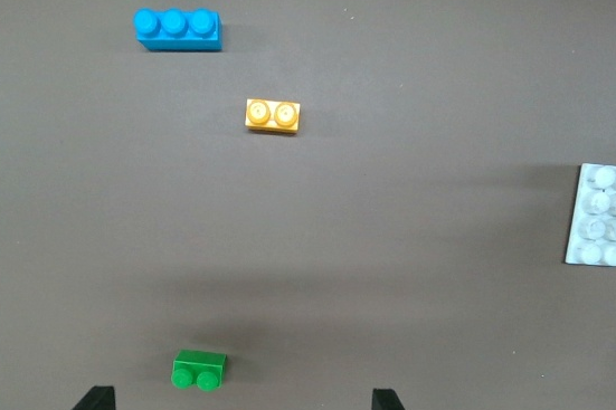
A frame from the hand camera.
When the yellow block near (273, 116) is pulled away from the blue brick near (173, 28), which side of the yellow block near (273, 116) goes first, right or left?
1. right 2. left
-> 1
If the yellow block near (273, 116) and the blue brick near (173, 28) swapped places, which one would move rightward in the picture, the yellow block near (273, 116) or the blue brick near (173, 28)?
1. the yellow block 2. the blue brick
-> 2
Would a sideways shift to the camera's left take the gripper away from or toward the green brick near (196, 368)?
1. toward 2. away from
-> 1
To drag a selection box from the center of the green brick near (196, 368) to the center of the blue brick near (173, 28) in top-origin pixel coordinates, would the y displacement be positive or negative?
1. negative 2. positive
-> 1
